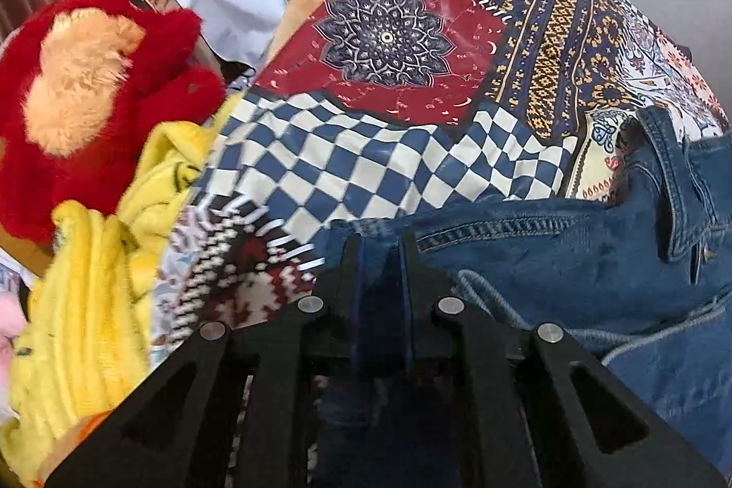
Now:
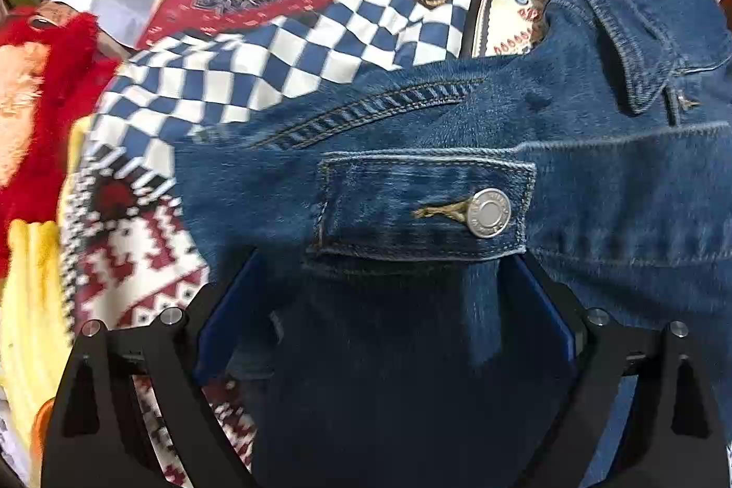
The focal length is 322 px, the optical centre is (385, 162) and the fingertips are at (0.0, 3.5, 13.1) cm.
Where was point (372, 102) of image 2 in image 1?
[494, 224]
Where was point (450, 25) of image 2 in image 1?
[557, 167]
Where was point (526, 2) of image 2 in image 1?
[612, 151]
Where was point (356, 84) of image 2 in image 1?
[484, 205]
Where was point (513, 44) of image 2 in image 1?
[596, 190]
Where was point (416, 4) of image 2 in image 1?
[531, 136]
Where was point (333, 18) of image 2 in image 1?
[473, 138]
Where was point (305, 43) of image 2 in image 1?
[448, 156]
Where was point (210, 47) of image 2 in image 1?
[355, 126]
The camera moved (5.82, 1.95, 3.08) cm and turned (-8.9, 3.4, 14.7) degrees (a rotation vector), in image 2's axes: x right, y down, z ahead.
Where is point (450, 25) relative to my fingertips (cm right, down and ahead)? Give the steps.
Match in image 1: (557, 167)
Lens distortion: too large to triangulate
Depth by eye: about 15.6 cm
Right of the camera: about 3.4 cm
Down from the camera: about -7.2 cm
Offset = (right, down, depth) - fingertips = (3.4, -7.2, 15.6) - (0.0, 3.5, 13.1) = (3.4, -10.7, 2.5) cm
Between the fingers? no
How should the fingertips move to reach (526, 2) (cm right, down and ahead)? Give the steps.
Match in image 1: (612, 151)
Lens distortion: too large to triangulate
Depth by eye: about 16.8 cm
Right of the camera: about 8.8 cm
Down from the camera: about -9.9 cm
Offset = (right, down, depth) - fingertips = (8.8, -9.9, 16.8) - (0.0, 3.5, 13.1) = (8.8, -13.4, 3.7) cm
Between the fingers? no
